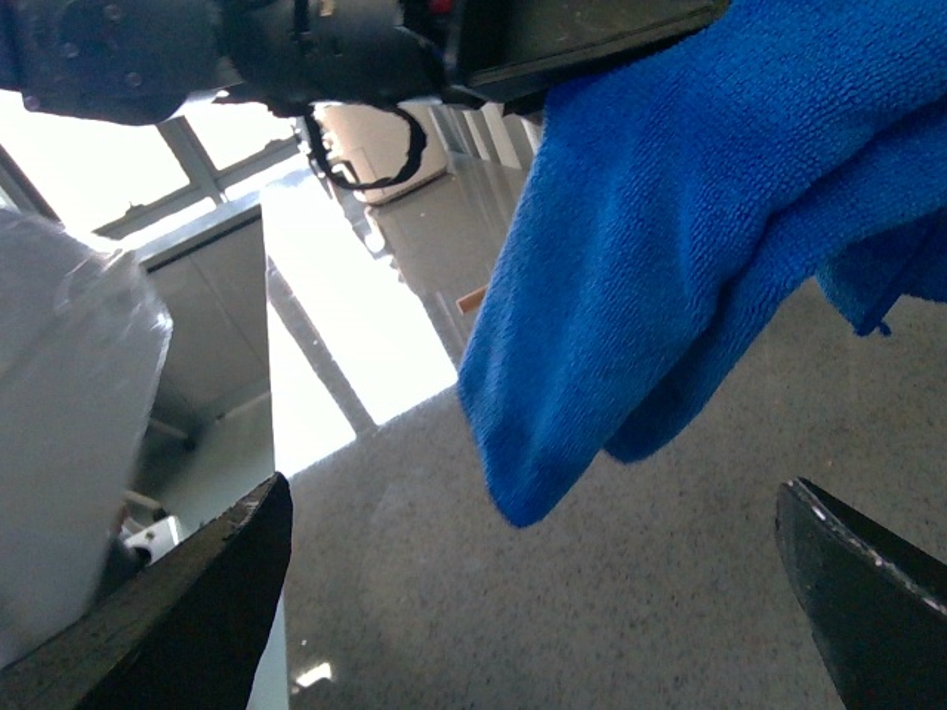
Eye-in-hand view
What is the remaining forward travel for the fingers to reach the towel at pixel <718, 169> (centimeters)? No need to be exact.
9
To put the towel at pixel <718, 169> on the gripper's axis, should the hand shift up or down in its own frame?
up
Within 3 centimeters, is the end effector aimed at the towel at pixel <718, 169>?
no
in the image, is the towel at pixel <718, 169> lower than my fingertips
no
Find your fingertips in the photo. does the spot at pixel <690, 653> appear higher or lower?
lower
